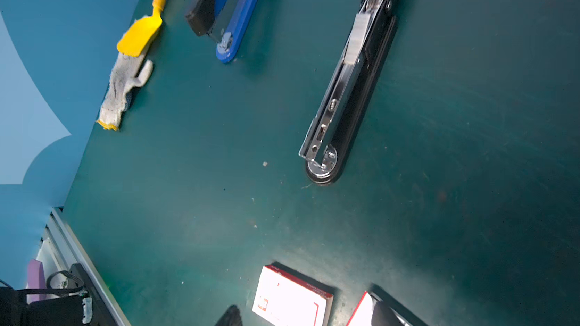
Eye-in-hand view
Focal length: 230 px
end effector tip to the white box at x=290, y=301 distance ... 11 centimetres
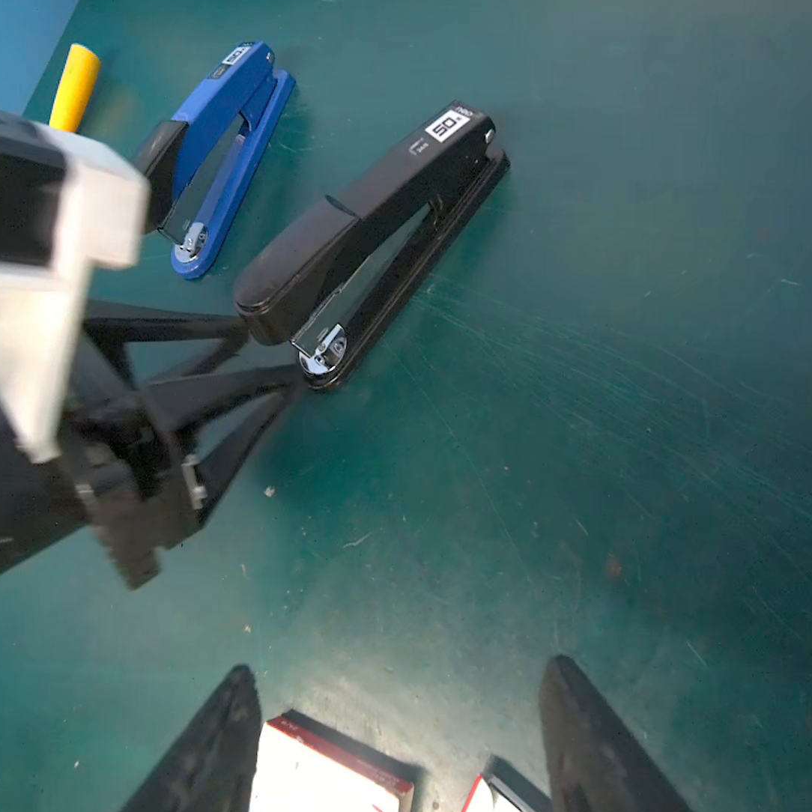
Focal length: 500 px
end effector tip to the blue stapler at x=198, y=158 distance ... 32 centimetres
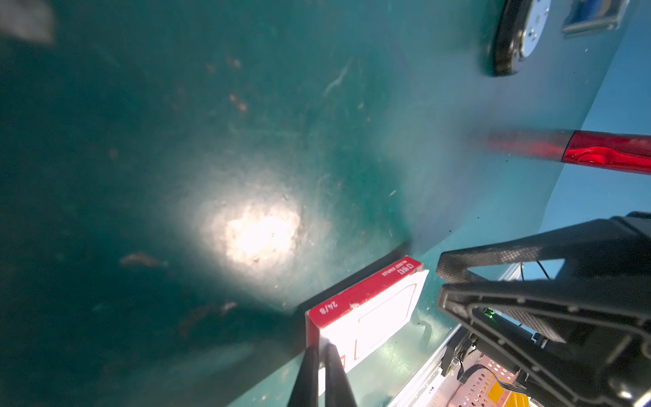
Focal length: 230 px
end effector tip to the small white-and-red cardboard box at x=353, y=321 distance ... 2 centimetres
